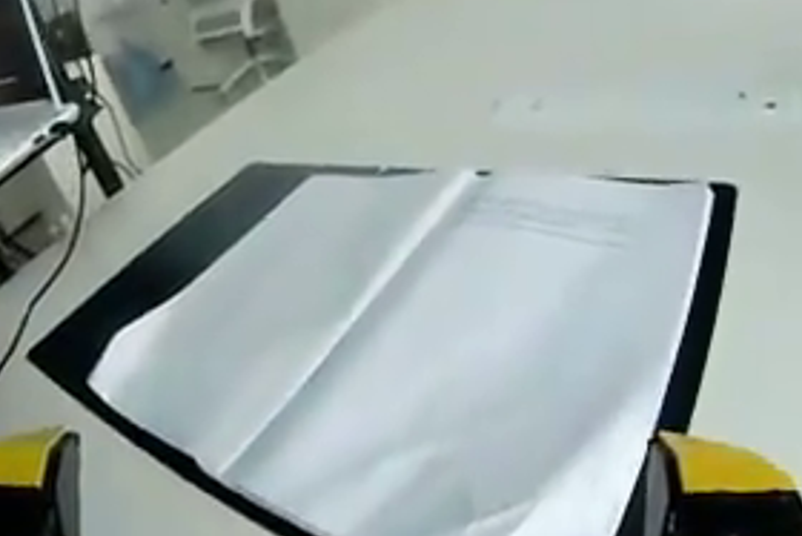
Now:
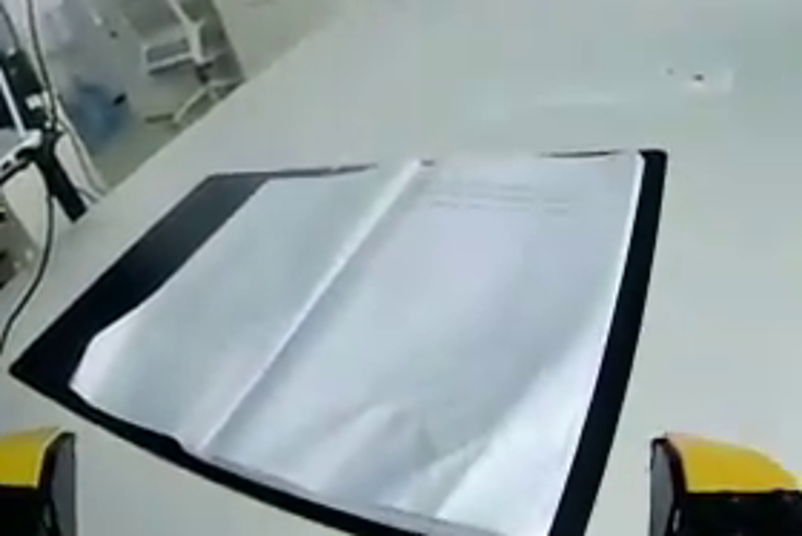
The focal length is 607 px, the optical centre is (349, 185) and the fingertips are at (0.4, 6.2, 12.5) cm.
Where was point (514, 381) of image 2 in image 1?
[562, 440]
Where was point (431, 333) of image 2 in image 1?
[476, 371]
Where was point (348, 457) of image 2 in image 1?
[378, 503]
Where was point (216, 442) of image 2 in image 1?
[237, 467]
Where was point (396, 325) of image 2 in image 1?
[440, 356]
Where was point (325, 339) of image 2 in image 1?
[361, 364]
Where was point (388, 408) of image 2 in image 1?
[425, 452]
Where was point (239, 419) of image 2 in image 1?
[263, 445]
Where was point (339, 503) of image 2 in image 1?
out of view
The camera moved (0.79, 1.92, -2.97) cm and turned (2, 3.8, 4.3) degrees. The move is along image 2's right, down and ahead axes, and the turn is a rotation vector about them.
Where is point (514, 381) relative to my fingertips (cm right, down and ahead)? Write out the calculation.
Match in image 1: (562, 440)
Lens distortion: too large to triangulate
Estimated depth ≈ 27.4 cm
Right of the camera ≈ 8.0 cm
Down from the camera ≈ 9.5 cm
From the fingertips = (right, down, depth) − fingertips = (8.0, 9.5, 27.4) − (0.4, 6.2, 12.5) = (7.6, 3.3, 14.9) cm
Would the fingertips close on that exact spot? no
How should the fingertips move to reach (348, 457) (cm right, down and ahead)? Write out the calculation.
Match in image 1: (378, 503)
Lens distortion: too large to triangulate
Estimated depth ≈ 27.1 cm
Right of the camera ≈ -0.1 cm
Down from the camera ≈ 13.1 cm
From the fingertips = (right, down, depth) − fingertips = (-0.1, 13.1, 27.1) − (0.4, 6.2, 12.5) = (-0.5, 6.9, 14.6) cm
Would the fingertips close on that exact spot? no
